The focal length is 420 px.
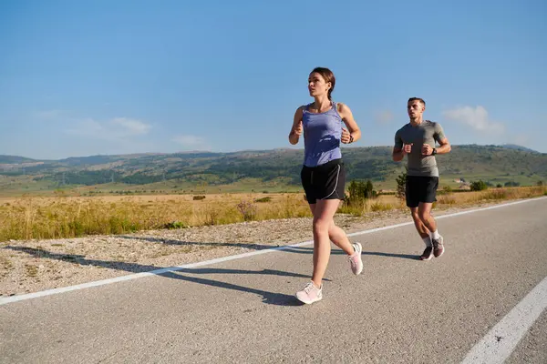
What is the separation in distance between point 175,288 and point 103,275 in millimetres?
1078

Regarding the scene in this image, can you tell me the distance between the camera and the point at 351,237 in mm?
7680

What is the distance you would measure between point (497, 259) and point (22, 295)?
5.65 meters

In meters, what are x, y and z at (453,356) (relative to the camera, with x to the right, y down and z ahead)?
(1.13, 1.10, 2.67)

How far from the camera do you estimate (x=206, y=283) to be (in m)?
4.45

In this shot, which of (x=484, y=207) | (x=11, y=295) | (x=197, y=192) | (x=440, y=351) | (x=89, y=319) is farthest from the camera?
(x=197, y=192)

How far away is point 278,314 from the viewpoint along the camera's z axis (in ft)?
11.4

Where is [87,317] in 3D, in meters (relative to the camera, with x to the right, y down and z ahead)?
(-1.50, 1.09, 3.42)

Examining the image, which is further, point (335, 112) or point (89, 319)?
point (335, 112)

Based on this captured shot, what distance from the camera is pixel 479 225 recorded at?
9.35m

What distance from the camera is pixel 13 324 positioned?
128 inches

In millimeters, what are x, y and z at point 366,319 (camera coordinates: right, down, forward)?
(737, 1089, 3344)

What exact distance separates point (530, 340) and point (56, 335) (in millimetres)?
3337

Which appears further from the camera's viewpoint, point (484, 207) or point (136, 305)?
point (484, 207)

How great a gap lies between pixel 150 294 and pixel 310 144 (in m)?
2.08

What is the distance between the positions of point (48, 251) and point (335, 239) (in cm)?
429

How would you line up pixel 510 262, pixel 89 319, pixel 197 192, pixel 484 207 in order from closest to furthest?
pixel 89 319
pixel 510 262
pixel 484 207
pixel 197 192

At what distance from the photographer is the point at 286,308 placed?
11.9 ft

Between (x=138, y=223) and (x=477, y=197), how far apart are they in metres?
18.5

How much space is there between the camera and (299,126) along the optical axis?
13.4 feet

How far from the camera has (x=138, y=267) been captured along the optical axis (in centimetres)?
515

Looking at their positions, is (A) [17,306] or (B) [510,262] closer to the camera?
(A) [17,306]

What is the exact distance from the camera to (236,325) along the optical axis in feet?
10.5
